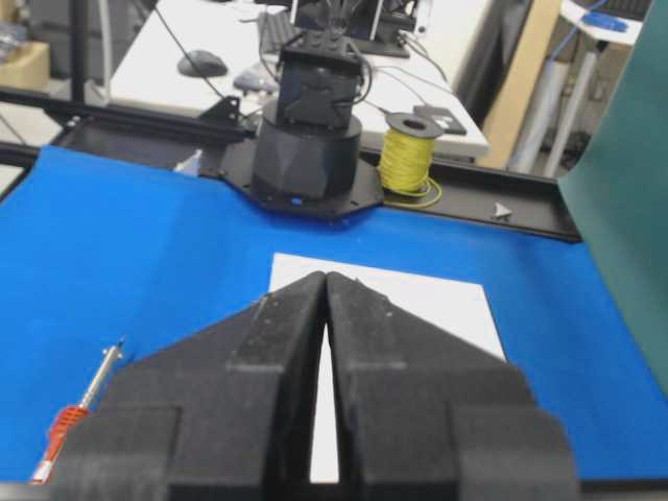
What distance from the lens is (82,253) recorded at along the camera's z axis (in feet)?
1.84

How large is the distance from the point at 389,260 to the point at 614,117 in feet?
0.83

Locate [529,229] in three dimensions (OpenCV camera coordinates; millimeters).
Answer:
(207, -32, 702)

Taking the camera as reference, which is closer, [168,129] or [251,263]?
[251,263]

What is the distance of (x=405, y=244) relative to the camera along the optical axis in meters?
0.64

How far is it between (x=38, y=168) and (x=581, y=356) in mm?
540

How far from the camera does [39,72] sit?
305.2cm

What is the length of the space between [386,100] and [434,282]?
0.62 meters

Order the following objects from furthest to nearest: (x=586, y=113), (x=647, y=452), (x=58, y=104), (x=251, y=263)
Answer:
(x=586, y=113) > (x=58, y=104) > (x=251, y=263) > (x=647, y=452)

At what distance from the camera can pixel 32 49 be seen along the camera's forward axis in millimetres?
3020

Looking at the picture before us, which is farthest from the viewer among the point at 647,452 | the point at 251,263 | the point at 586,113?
the point at 586,113

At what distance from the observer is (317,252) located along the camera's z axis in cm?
60.7

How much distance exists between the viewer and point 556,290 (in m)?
0.61

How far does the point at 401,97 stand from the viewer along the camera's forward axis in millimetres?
1164

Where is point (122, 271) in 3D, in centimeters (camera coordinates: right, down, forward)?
(-16.6, 0.9, 54.3)

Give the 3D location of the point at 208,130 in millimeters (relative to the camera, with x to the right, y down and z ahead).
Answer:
(-145, -154, 810)

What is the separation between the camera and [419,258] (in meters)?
0.63

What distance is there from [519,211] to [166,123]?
1.401 ft

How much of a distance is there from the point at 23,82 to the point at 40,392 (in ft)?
9.38

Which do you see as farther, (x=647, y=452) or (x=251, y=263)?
(x=251, y=263)

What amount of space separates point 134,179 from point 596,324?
1.502 feet

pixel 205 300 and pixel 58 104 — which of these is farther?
pixel 58 104

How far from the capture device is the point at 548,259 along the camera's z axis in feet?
2.16
